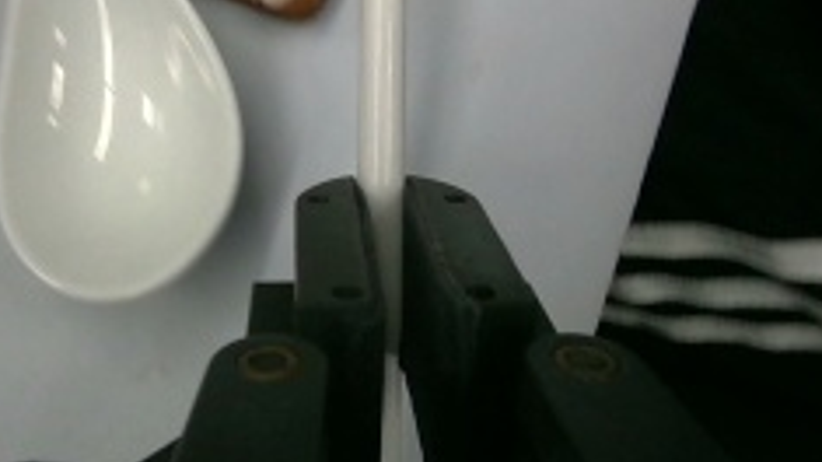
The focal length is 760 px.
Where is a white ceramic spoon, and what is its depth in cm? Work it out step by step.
Position in the image: (113, 110)
Endpoints: (3, 35), (203, 33)
Size in pixels = √((203 - 3)² + (35 - 33)²) = 200 px
Actual size ≈ 3.5 cm
Distance from the camera = focal length × actual size / size in pixels = 760 × 3.5 / 200 = 13.3 cm
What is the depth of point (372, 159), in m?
0.097
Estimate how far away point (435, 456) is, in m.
0.081
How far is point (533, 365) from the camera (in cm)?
7.0
